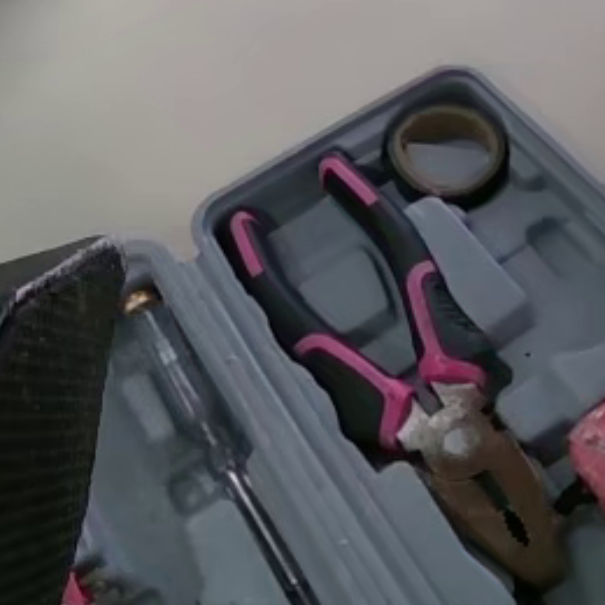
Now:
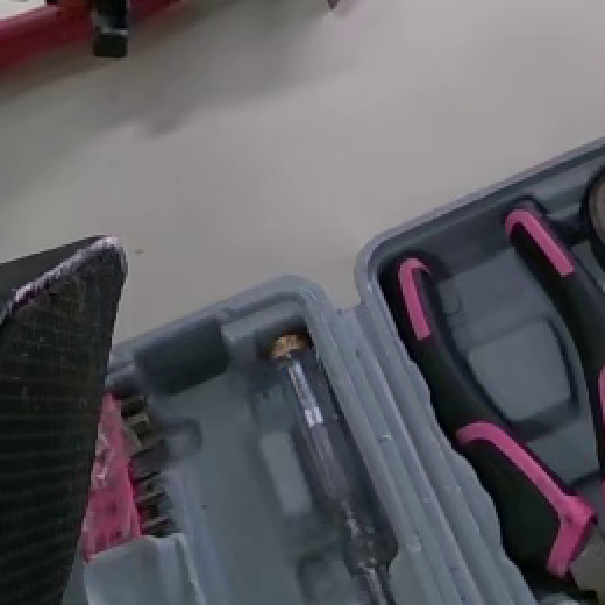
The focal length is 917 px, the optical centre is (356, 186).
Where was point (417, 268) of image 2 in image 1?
[246, 220]
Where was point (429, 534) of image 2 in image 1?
[277, 430]
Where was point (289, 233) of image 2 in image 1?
[132, 211]
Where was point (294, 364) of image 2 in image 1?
[146, 314]
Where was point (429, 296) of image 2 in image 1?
[260, 242]
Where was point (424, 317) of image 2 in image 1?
[256, 258]
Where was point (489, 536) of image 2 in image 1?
[328, 423]
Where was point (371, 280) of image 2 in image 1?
[206, 234]
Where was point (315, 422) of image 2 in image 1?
[169, 360]
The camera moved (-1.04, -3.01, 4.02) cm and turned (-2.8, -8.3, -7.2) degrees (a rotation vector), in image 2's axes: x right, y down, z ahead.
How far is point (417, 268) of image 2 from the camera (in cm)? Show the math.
In image 1: (246, 220)
Lens distortion: small
Without the rotation = (246, 220) rotated by (2.8, 8.3, 7.2) degrees = (379, 169)
Disparity in y = 169 - 268 = -99 px
Pixels from centre = 169 - 186 = -17 px
Depth = (focal length · move down - pixels from centre · move ahead) / disparity = (917 · (-3.01) - (-17) · 4.02) / (-99) = (-2760.17 - (-68.34)) / (-99) = -2691.83 / (-99) = 27.2 cm
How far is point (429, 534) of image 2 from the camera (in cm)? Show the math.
In image 1: (277, 430)
Lens distortion: small
Without the rotation = (277, 430) rotated by (2.8, 8.3, 7.2) degrees = (383, 378)
Disparity in y = 378 - 534 = -156 px
Pixels from centre = 378 - 186 = 192 px
Depth = (focal length · move down - pixels from centre · move ahead) / disparity = (917 · (-3.01) - 192 · 4.02) / (-156) = (-2760.17 - 771.84) / (-156) = -3532.01 / (-156) = 22.6 cm
